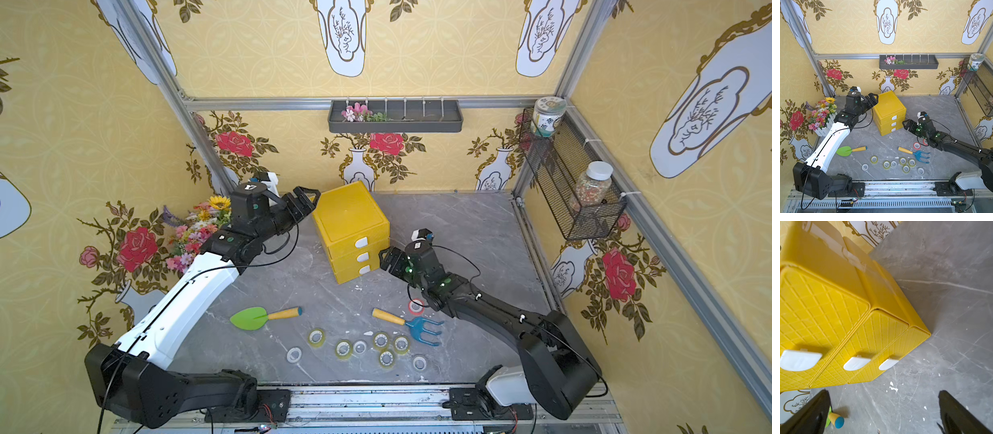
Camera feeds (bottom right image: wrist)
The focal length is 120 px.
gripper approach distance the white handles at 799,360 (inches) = 1.4
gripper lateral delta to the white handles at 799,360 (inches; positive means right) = -3.4
